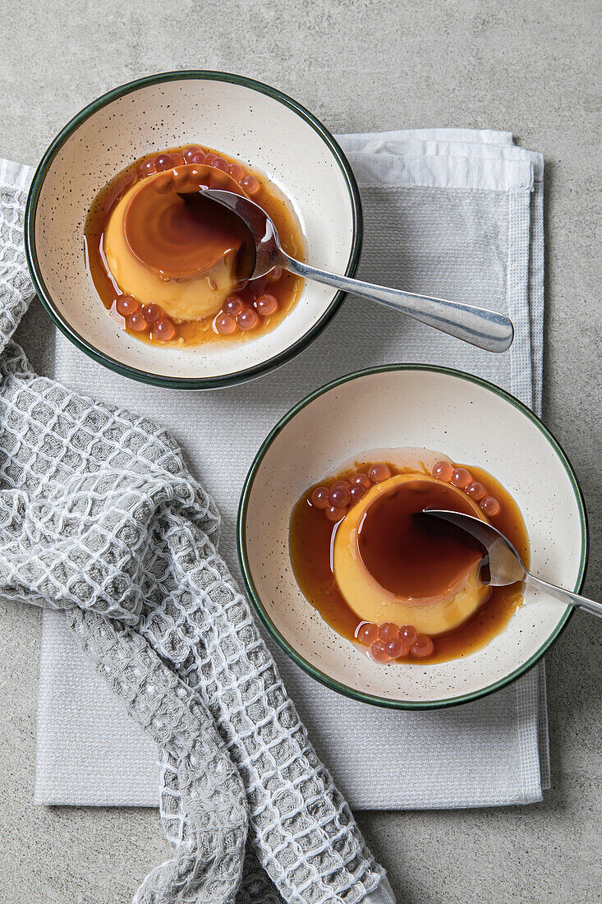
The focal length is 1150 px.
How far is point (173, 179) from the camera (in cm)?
58.9
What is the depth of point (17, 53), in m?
0.62
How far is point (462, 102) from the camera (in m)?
0.63
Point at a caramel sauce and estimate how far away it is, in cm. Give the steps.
Position in the image: (418, 575)
Edge pixels: (289, 548), (528, 566)
Apparent size = √((528 - 289)² + (566 - 548)²) = 240 px
Real size ≈ 11.9 cm
Depth = focal length × real size / apparent size = 1150 × 11.9 / 240 = 57.0 cm
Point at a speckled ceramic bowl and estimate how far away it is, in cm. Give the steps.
Position in the image: (438, 430)
Edge pixels: (245, 581), (568, 464)
Apparent size = √((568 - 245)² + (581 - 464)²) = 344 px
Real size ≈ 16.9 cm
Depth = focal length × real size / apparent size = 1150 × 16.9 / 344 = 56.5 cm
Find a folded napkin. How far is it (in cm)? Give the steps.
Position in the image: (219, 433)
Edge pixels: (149, 802), (475, 135)
Apparent size = √((475 - 149)² + (802 - 135)²) = 742 px
Real size ≈ 38.3 cm
Depth = focal length × real size / apparent size = 1150 × 38.3 / 742 = 59.4 cm
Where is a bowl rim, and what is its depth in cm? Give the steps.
Position in the image: (339, 684)
Edge pixels: (258, 613), (572, 469)
Apparent size = √((572 - 258)² + (613 - 469)²) = 345 px
Real size ≈ 16.3 cm
Depth = focal length × real size / apparent size = 1150 × 16.3 / 345 = 54.3 cm
